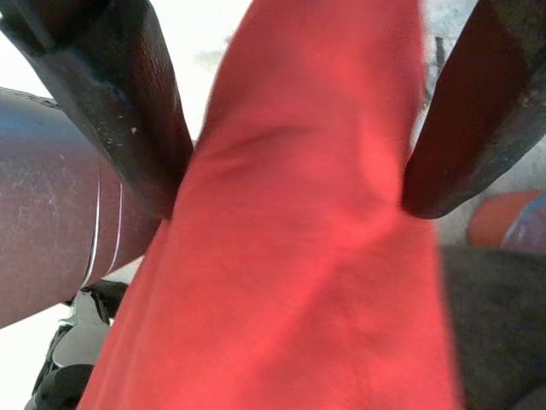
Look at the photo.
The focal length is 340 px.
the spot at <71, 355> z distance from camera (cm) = 36.3
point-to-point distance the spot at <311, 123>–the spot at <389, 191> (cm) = 2.7
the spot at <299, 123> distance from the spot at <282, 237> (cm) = 2.8
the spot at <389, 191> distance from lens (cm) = 8.7
